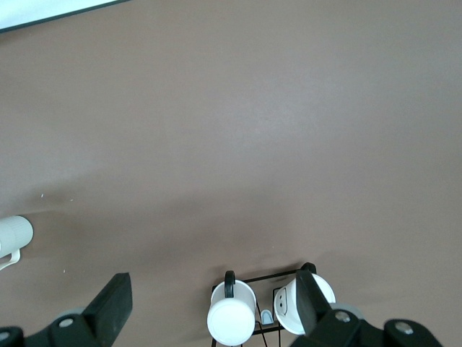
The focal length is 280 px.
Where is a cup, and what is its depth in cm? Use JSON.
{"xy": [16, 231], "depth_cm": 60.1}
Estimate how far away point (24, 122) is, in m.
0.62
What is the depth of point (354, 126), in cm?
60.4
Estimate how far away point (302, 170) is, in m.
0.62
